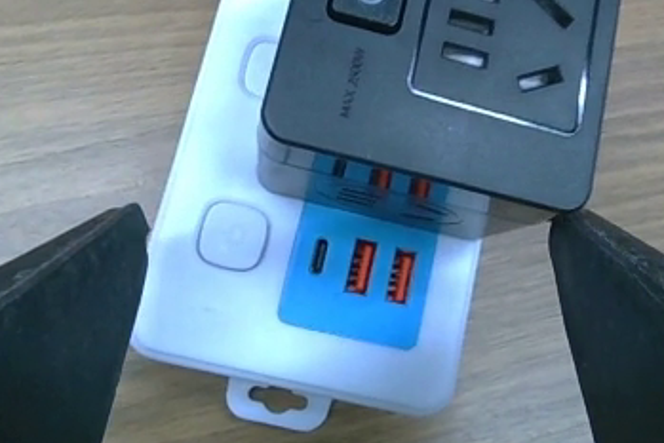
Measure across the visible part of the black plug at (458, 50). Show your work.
Real size ≈ 5.8 cm
Opposite edges: (287, 9), (607, 86)
Size in the image = √((607 - 287)² + (86 - 9)²) = 329 px
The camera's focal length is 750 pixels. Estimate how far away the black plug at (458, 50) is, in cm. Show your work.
Depth = focal length × real size / size in the image = 750 × 5.8 / 329 = 13.2 cm
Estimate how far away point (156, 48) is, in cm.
21.1
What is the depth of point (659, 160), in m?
0.23
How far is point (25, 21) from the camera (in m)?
0.21
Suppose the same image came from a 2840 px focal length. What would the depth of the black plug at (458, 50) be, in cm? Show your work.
Depth = focal length × real size / size in the image = 2840 × 5.8 / 329 = 50.1 cm
